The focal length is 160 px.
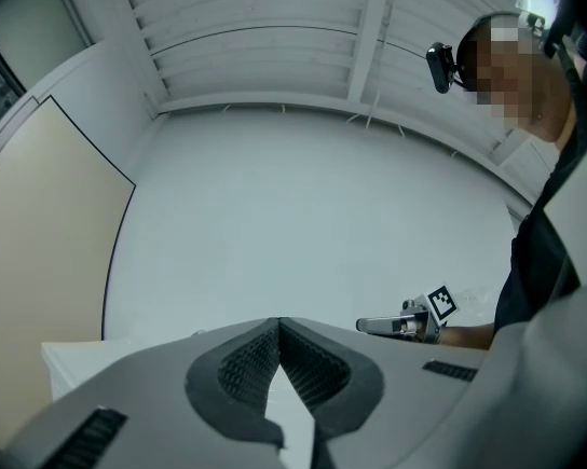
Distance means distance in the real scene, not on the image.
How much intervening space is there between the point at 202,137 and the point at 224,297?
126.5 centimetres

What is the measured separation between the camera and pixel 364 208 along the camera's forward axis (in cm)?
91.3

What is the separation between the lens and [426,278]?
30.34 inches

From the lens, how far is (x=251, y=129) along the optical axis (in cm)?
115.4

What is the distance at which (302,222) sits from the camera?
85.3cm

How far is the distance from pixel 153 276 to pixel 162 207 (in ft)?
1.462

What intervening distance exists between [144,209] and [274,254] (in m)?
0.947

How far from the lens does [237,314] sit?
0.657 meters

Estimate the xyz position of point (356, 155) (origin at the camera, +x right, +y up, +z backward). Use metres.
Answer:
(0.463, 0.570, -1.092)

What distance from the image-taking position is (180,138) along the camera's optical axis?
1.109 meters

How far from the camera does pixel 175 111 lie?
1301 mm

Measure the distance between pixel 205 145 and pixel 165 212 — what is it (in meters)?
0.630

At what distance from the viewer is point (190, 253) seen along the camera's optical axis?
0.745 m

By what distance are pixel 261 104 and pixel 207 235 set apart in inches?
53.75

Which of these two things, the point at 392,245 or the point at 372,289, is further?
the point at 392,245

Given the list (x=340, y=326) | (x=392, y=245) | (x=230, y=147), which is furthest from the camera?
(x=230, y=147)

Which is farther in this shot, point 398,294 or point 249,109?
point 249,109

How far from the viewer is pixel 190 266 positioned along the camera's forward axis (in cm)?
72.0

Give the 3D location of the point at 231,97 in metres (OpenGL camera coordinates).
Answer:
(-0.512, 1.214, -1.118)

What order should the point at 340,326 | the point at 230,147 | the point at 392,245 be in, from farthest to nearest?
the point at 230,147 > the point at 392,245 > the point at 340,326

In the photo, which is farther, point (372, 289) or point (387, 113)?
point (387, 113)

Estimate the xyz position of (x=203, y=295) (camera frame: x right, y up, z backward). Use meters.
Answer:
(-0.426, -0.295, -0.673)

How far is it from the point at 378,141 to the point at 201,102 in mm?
1621
